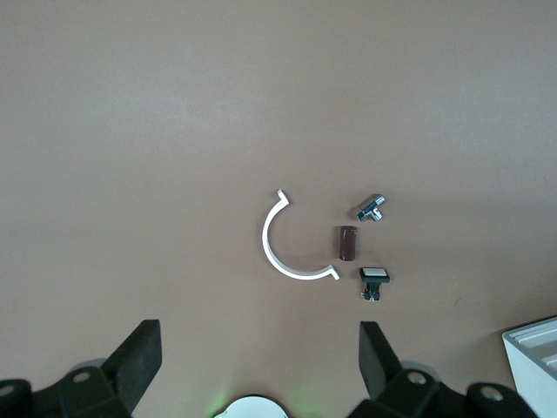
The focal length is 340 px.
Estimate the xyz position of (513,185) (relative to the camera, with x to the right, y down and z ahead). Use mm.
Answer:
(427, -51, 614)

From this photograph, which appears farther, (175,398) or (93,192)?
(175,398)

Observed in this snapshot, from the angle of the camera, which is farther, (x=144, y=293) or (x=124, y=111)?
(x=144, y=293)

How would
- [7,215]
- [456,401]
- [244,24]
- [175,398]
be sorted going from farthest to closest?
[175,398], [7,215], [244,24], [456,401]

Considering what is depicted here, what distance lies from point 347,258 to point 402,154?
21.4 centimetres

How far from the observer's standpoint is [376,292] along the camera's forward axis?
64.5 centimetres

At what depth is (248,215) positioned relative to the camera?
2.109ft

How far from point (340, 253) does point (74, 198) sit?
1.718 feet

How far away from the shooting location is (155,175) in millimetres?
635

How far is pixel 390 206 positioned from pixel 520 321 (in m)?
0.357

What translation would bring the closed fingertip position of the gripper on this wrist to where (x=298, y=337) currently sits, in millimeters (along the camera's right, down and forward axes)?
(47, 193, 524)

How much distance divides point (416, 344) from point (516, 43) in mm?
580

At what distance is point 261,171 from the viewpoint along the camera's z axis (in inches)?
24.64

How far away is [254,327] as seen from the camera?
688mm

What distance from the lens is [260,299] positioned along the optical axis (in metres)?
0.675

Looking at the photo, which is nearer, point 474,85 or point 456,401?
point 456,401

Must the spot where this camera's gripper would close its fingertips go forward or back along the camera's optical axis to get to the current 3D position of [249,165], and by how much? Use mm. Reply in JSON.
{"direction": "forward", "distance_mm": 460}

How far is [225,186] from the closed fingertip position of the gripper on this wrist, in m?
0.492

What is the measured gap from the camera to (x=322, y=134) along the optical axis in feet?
1.997

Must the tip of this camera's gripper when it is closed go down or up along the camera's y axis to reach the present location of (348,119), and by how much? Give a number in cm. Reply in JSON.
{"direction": "up", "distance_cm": 22.8}

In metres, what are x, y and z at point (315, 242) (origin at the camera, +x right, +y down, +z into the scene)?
(0.066, 0.057, 0.648)

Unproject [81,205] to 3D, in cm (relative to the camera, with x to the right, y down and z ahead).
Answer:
(-38.9, -1.3, 65.2)

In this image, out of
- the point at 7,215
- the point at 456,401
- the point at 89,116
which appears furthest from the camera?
the point at 7,215

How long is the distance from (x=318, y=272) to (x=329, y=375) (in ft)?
0.773

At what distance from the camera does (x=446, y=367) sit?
690 mm

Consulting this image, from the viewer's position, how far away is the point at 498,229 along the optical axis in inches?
24.83

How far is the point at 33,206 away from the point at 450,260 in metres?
0.818
